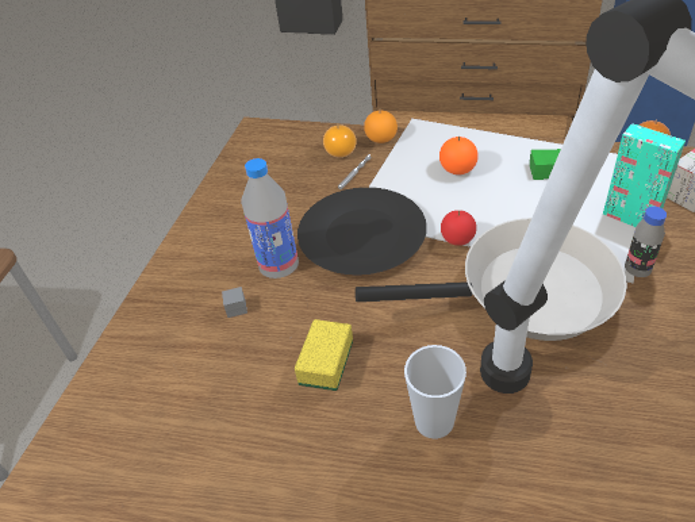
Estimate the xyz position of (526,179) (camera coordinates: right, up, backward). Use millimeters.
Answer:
(339, 155, -1117)

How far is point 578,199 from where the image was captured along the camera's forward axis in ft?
1.77

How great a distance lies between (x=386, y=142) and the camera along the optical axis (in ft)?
4.08

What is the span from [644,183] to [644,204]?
0.04 m

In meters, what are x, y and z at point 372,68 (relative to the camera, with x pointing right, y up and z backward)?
(0.086, 0.687, -2.122)

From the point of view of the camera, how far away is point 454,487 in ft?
2.40

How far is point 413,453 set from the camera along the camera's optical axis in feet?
2.52

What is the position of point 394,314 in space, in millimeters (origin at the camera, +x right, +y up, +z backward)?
(71, -80, -923)

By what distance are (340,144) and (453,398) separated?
0.62 meters

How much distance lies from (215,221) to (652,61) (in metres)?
0.84

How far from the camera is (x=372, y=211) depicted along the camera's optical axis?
3.555 feet

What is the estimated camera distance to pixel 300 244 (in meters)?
1.02

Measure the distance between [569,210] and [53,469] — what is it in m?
0.69

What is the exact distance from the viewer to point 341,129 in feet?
3.88

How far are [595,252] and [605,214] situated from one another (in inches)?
5.20

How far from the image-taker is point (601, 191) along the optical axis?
1.07 m

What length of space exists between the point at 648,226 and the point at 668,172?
4.31 inches

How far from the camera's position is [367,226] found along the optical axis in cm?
105.7
